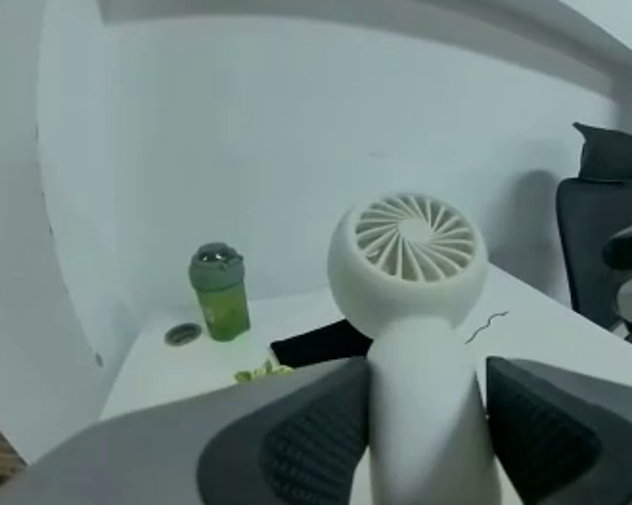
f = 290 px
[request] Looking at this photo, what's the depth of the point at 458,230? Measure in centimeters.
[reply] About 10.5 cm.
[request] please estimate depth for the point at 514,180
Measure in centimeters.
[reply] About 70.1 cm.
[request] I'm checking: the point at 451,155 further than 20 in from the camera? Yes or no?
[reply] Yes.
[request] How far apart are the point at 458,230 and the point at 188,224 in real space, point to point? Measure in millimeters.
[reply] About 603 mm.
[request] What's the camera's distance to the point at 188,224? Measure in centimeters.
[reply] About 61.6 cm.
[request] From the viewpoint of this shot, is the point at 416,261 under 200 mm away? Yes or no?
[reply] Yes.
